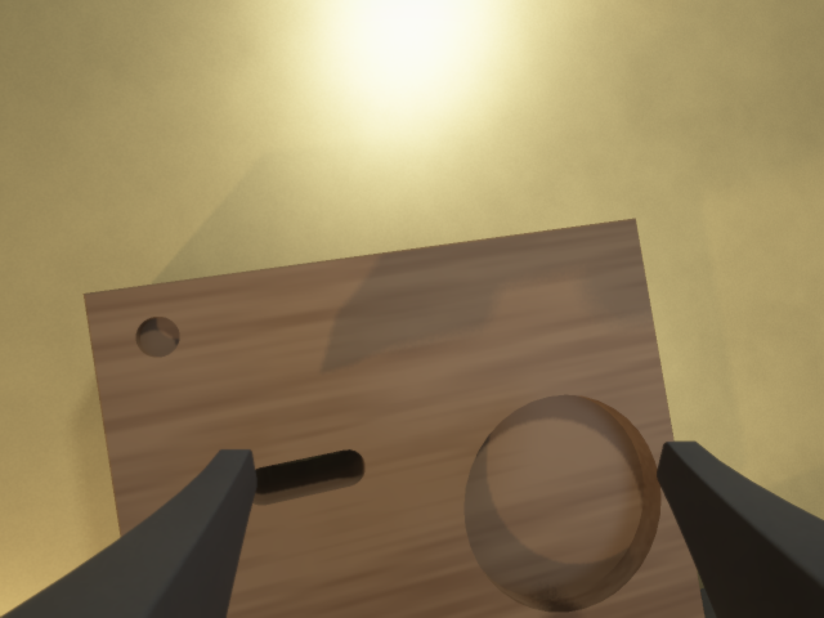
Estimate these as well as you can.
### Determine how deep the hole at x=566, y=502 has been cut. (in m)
0.008 m

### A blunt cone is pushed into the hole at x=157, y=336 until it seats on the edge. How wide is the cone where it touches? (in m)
0.009 m

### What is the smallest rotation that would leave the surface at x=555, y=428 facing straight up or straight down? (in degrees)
0°

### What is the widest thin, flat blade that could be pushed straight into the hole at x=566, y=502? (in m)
0.055 m

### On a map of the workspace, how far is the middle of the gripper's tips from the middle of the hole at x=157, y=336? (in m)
0.067 m

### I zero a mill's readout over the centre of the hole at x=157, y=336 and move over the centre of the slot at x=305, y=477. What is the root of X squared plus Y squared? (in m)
0.046 m

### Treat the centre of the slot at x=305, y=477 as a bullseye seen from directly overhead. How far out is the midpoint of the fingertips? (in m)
0.030 m

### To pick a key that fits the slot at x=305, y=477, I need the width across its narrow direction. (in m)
0.009 m

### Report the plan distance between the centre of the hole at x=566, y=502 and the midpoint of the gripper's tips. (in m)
0.041 m

